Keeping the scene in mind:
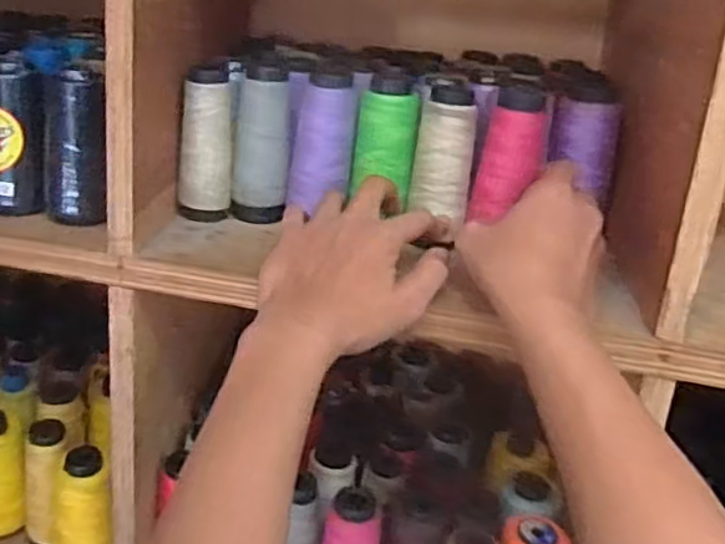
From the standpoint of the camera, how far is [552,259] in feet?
1.454

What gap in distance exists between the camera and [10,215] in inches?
21.05

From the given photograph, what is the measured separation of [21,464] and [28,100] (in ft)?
1.071

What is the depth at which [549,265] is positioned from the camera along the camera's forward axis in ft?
1.447

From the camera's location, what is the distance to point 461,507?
633 millimetres

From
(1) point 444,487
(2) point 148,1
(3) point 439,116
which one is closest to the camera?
(2) point 148,1

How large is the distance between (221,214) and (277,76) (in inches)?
4.51

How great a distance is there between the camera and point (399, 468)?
2.185ft

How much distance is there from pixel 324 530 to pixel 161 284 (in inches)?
9.68

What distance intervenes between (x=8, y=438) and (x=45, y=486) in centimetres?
5.1

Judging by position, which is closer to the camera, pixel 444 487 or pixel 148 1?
pixel 148 1

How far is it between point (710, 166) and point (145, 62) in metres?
0.331

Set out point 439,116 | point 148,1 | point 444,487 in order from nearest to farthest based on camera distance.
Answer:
point 148,1
point 439,116
point 444,487

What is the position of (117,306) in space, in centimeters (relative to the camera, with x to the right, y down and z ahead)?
(-16.9, 2.4, 50.7)

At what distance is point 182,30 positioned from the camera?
1.710 feet

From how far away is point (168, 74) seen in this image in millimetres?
505

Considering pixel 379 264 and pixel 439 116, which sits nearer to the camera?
pixel 379 264

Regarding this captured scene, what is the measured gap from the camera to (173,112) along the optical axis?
52.7cm

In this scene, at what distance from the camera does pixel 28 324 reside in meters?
0.839

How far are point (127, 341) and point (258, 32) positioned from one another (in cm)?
36.8

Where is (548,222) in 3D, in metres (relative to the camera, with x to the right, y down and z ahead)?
(0.106, -0.031, 0.456)

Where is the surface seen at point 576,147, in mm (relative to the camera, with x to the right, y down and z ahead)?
(153, -93, 569)
